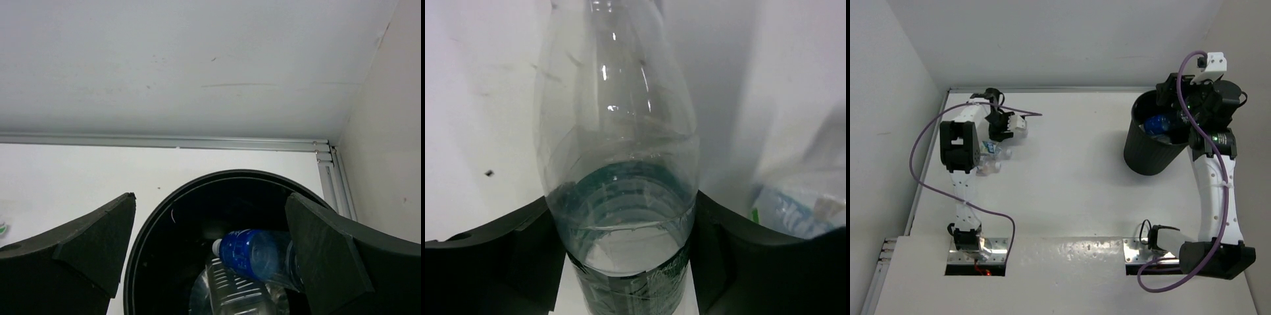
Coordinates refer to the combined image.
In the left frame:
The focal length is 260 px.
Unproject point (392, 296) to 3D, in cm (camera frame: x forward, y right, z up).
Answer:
(6.2, 4.3, -3.3)

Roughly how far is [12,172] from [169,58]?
0.514 meters

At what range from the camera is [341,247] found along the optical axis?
0.084 m

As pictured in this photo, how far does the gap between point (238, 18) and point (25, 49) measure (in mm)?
481

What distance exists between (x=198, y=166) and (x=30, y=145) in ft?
1.603

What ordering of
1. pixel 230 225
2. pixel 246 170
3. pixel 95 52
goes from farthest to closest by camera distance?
pixel 95 52, pixel 230 225, pixel 246 170

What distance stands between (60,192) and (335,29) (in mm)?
704

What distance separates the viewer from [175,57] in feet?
1.853

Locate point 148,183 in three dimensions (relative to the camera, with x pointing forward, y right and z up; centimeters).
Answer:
(63.2, -16.3, -5.5)

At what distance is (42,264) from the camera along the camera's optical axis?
0.067 meters

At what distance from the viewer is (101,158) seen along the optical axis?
2.246 feet

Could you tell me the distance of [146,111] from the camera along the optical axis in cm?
69.6

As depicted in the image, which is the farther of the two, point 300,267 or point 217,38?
point 217,38

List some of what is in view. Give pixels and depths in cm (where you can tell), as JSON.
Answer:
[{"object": "blue-labelled bottle", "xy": [253, 252], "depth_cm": 33.5}, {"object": "clear bottle", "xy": [223, 289]}]

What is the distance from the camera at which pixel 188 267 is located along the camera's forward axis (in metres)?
0.418

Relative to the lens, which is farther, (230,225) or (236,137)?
(236,137)

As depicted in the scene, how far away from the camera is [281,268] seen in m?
0.322

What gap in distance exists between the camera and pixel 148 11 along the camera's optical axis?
492 millimetres
